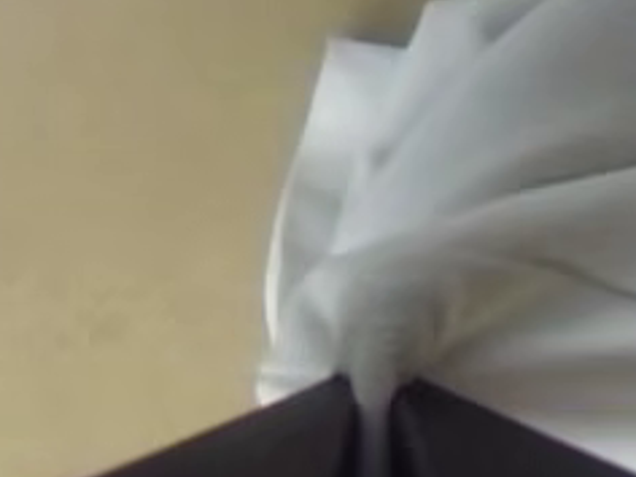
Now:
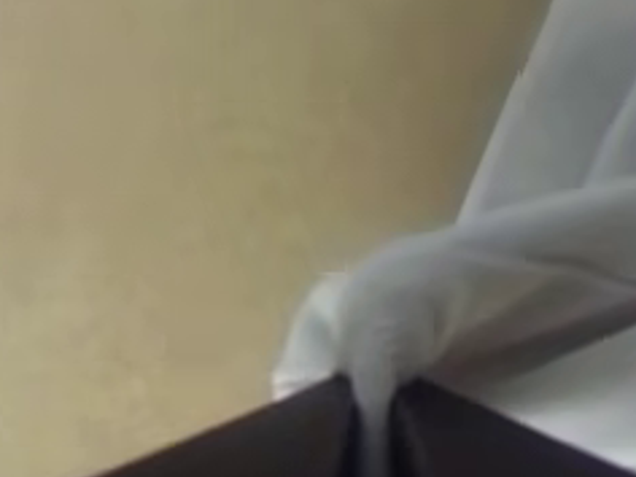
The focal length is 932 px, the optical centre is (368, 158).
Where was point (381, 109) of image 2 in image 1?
[220, 157]
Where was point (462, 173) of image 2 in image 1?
[277, 191]
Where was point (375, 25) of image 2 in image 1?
[213, 101]
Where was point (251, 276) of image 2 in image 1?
[143, 279]
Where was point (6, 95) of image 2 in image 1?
out of view
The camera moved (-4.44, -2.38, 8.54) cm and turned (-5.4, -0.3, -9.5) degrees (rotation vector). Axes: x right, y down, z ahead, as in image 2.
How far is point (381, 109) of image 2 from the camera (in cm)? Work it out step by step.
Match in image 1: (220, 157)
Lens distortion: small
Corrected for the turn = (220, 157) rotated by (5.4, 0.3, 9.5) degrees = (234, 45)
Disparity in x = 234 - 381 = -147 px
Pixels from centre = 234 - 368 = -134 px
Depth = (focal length × move right - pixels from centre × move ahead) / disparity = (932 × (-4.44) - (-134) × 8.54) / (-147) = (-4138.08 - (-1144.36)) / (-147) = -2993.72 / (-147) = 20.4 cm
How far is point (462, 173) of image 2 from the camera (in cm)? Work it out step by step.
Match in image 1: (277, 191)
Lens distortion: small
Corrected for the turn = (277, 191) rotated by (5.4, 0.3, 9.5) degrees = (285, 88)
Disparity in x = 285 - 462 = -177 px
Pixels from centre = 285 - 368 = -83 px
Depth = (focal length × move right - pixels from centre × move ahead) / disparity = (932 × (-4.44) - (-83) × 8.54) / (-177) = (-4138.08 - (-708.82)) / (-177) = -3429.26 / (-177) = 19.4 cm
